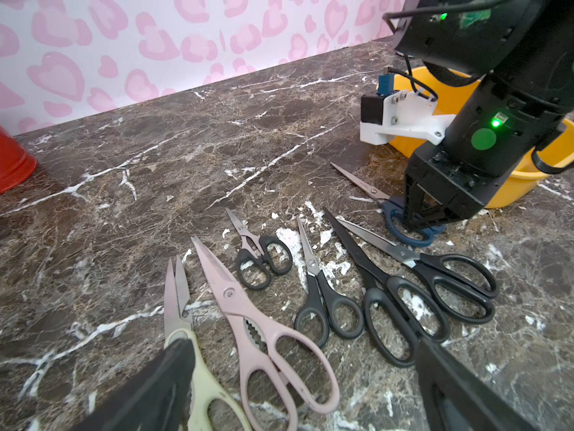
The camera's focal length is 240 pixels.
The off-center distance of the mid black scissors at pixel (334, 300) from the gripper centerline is 3 cm to the right.
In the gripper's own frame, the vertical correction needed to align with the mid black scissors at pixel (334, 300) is 8 cm down.
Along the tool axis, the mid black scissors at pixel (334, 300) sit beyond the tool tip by 11 cm.
